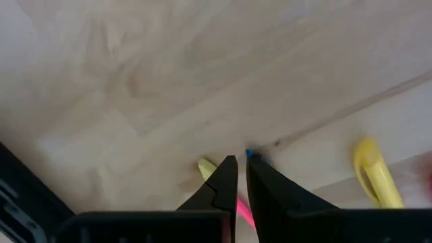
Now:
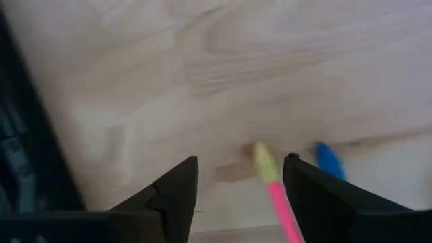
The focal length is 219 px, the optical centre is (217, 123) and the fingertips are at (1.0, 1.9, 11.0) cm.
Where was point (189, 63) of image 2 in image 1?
[125, 110]
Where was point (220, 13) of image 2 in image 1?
[134, 63]
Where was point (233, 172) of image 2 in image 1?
[191, 184]
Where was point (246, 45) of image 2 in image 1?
[164, 84]
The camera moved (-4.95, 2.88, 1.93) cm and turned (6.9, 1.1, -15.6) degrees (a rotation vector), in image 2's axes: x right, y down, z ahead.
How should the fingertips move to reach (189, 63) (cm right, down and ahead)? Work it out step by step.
Match in image 1: (125, 110)
Lens distortion: small
Corrected for the turn = (125, 110) rotated by (-6.9, -1.1, 15.6) degrees = (124, 111)
Parallax in x = 124 - 189 = -65 px
Pixels from centre = 124 - 217 = -93 px
Depth = (focal length * move right - pixels from centre * move ahead) / parallax = (219 * (-4.95) - (-93) * 1.93) / (-65) = (-1084.05 - (-179.49)) / (-65) = -904.56 / (-65) = 13.9 cm
Right of the camera = (x - centre x) * depth / focal length = (189 - 217) * 13.9 / 219 = -1.8 cm
Down from the camera = (y - centre y) * depth / focal length = (63 - 123) * 13.9 / 219 = -3.8 cm
Offset = (right, down, depth) - fingertips = (-1.8, -3.8, 13.9) - (1.0, 1.9, 11.0) = (-2.8, -5.7, 2.9) cm
Between the fingers? no
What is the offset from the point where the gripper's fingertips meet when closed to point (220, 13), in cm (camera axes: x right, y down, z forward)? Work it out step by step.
Match in image 1: (134, 63)
Lens distortion: small
Corrected for the turn = (134, 63) rotated by (-6.9, -1.1, 15.6) degrees = (147, 70)
Parallax in x = 147 - 220 = -73 px
Pixels from centre = 147 - 217 = -70 px
Depth = (focal length * move right - pixels from centre * move ahead) / parallax = (219 * (-4.95) - (-70) * 1.93) / (-73) = (-1084.05 - (-135.1)) / (-73) = -948.95 / (-73) = 13.0 cm
Right of the camera = (x - centre x) * depth / focal length = (220 - 217) * 13.0 / 219 = 0.2 cm
Down from the camera = (y - centre y) * depth / focal length = (13 - 123) * 13.0 / 219 = -6.5 cm
Offset = (right, down, depth) - fingertips = (0.2, -6.5, 13.0) - (1.0, 1.9, 11.0) = (-0.8, -8.4, 2.0) cm
Between the fingers? no
